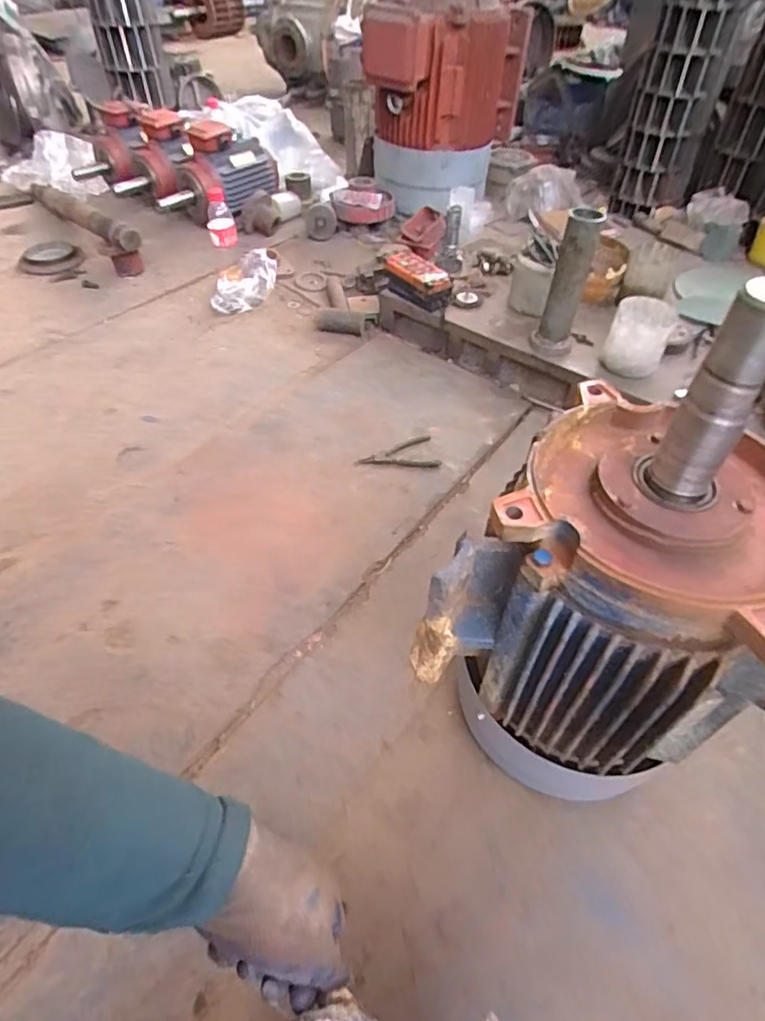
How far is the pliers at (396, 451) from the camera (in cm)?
100.3
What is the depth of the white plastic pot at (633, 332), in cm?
107.0
